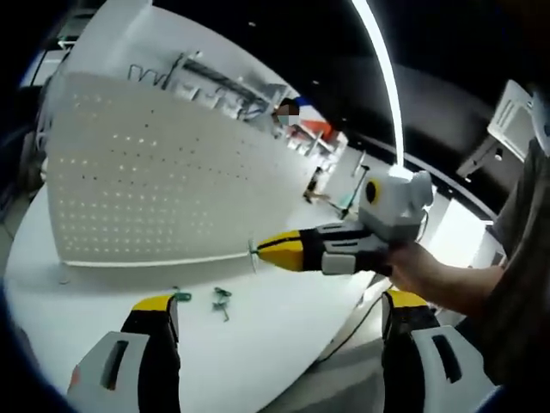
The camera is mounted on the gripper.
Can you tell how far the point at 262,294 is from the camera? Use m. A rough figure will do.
0.46
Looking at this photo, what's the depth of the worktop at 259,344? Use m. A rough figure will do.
0.30
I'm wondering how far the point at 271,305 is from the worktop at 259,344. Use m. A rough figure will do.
0.14
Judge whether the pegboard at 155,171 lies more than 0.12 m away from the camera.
yes
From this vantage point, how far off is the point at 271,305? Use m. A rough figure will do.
0.43
